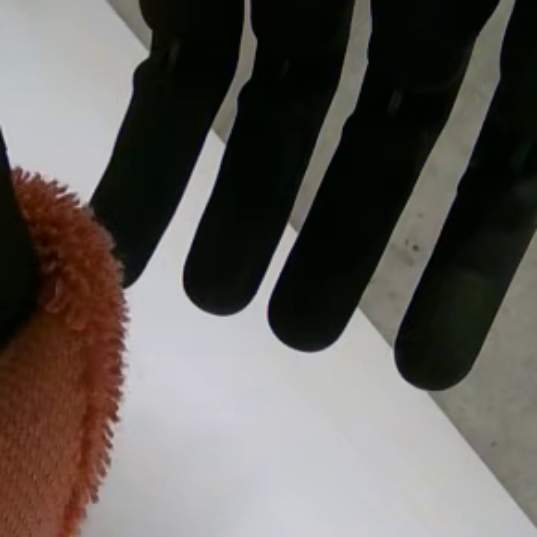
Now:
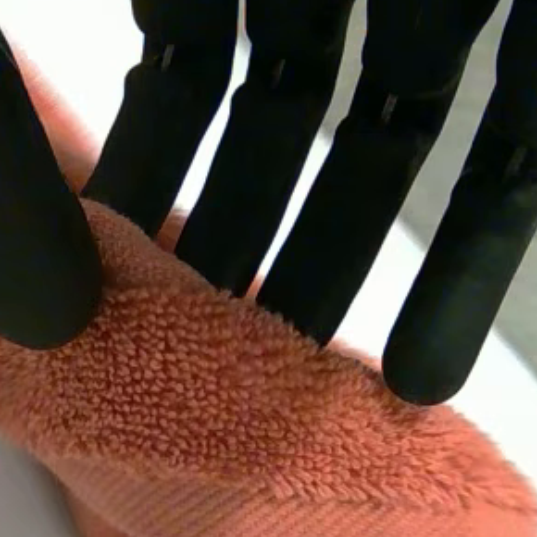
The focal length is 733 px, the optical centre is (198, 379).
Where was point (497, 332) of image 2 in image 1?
[384, 338]
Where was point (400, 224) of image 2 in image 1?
hidden
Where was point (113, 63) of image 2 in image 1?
[65, 137]
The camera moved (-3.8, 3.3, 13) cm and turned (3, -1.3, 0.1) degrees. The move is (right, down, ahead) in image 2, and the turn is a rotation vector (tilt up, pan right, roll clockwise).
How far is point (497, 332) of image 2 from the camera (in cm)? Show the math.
Same point in image 1: (384, 338)
Lens distortion: small
Corrected for the turn = (384, 338) rotated by (-3, 1.3, -0.1) degrees = (401, 376)
Parallax in x = 401 - 497 = -96 px
Pixels from centre = 401 - 198 = 203 px
Depth = (focal length · move right - pixels from centre · move ahead) / parallax = (733 · (-3.8) - 203 · 13) / (-96) = (-2785.4 - 2639) / (-96) = -5424.4 / (-96) = 56.5 cm
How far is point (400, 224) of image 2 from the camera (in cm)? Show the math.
Same point in image 1: hidden, so can't triangulate
Estimated depth ≈ 58.4 cm
